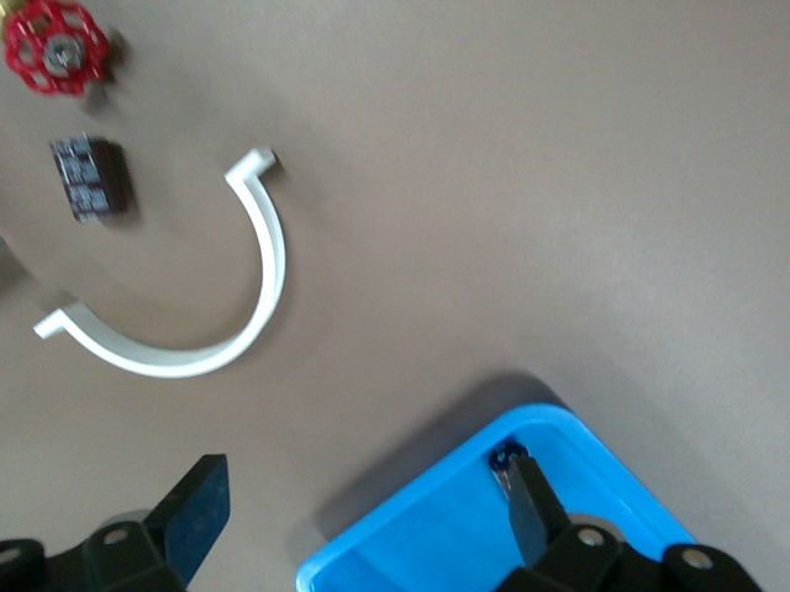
<question>From the tips of the fingers, how far is it to the red handwheel at (56,46)? Round it.</question>
<answer>Approx. 27 centimetres.</answer>
